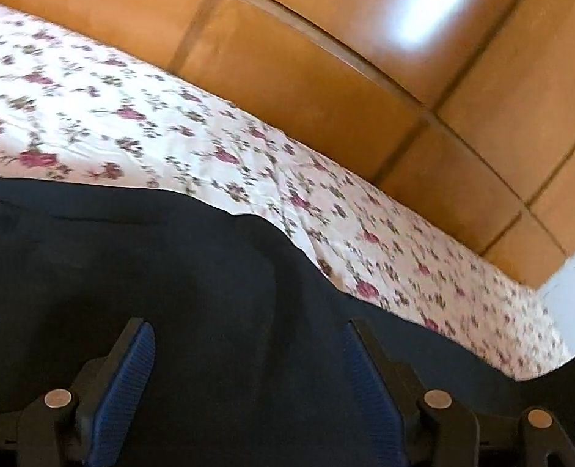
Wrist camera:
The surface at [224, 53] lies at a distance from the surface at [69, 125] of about 11.3 inches.
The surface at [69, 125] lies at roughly 9.9 inches from the camera.
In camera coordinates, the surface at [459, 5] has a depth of 17.7 inches.
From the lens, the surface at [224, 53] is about 18.5 inches away.
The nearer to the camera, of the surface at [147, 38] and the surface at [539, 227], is the surface at [147, 38].
